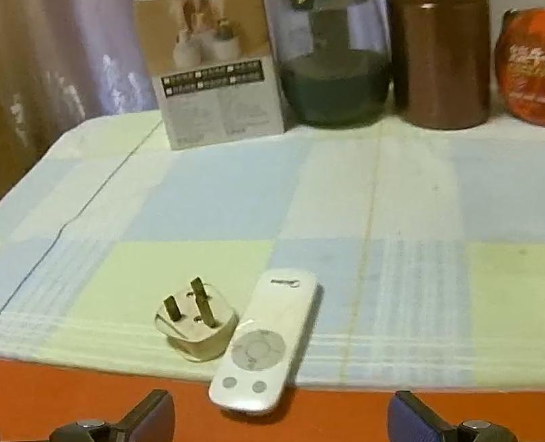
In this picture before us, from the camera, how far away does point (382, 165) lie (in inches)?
18.65

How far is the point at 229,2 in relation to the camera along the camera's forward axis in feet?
1.582

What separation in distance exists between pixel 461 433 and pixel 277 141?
0.479 metres

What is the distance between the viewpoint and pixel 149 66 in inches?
20.46

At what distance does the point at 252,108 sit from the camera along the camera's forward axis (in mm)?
548

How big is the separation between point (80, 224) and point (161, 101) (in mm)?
164

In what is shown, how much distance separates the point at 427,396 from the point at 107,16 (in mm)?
1529

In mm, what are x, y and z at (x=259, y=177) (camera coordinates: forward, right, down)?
(490, -12, -42)

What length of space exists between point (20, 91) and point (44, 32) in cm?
25.5

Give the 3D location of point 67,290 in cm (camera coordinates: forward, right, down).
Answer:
(39.4, -16.9, 5.4)

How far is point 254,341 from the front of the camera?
0.297m

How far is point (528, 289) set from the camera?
31.0 cm

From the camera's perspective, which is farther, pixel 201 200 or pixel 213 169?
pixel 213 169

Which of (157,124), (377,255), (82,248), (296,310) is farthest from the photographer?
(157,124)

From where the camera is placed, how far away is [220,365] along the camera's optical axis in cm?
28.5

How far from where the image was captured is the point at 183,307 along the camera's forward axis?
0.324 metres

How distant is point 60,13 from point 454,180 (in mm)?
1474

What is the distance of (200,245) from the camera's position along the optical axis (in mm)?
415

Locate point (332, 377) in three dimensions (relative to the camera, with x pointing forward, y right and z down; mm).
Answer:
(281, 34, 90)

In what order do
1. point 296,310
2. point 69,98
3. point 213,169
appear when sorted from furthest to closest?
point 69,98 > point 213,169 > point 296,310

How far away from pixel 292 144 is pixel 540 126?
27.6 cm

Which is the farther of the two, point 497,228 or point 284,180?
point 284,180

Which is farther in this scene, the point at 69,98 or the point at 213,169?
the point at 69,98
